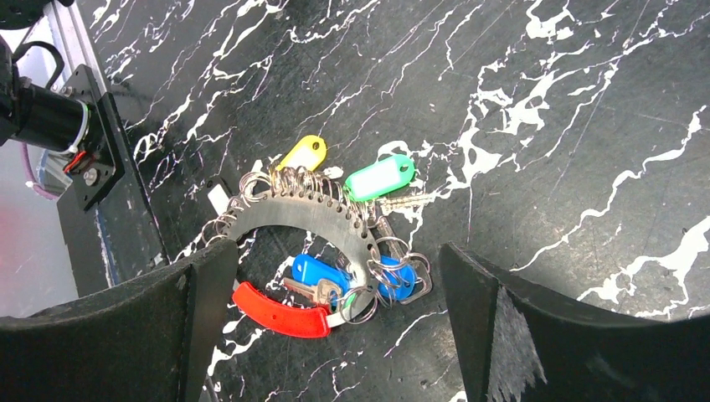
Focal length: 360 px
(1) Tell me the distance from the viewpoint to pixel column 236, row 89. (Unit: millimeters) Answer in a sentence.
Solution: I'd estimate 314mm.
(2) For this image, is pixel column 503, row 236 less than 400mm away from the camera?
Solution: yes
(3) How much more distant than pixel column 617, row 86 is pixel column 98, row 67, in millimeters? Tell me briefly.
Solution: Around 263mm deeper.
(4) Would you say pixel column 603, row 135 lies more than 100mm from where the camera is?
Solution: yes
